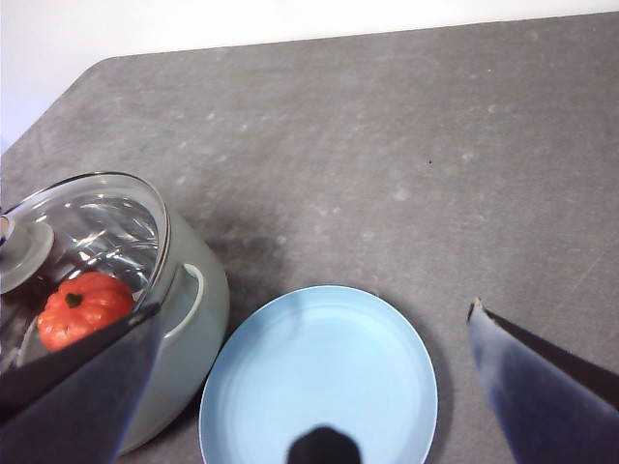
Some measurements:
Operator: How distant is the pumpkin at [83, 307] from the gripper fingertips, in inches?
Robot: Approx. 12.4 inches.
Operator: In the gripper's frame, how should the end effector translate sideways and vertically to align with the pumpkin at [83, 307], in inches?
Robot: 7.8 inches to the left / 4.9 inches down.
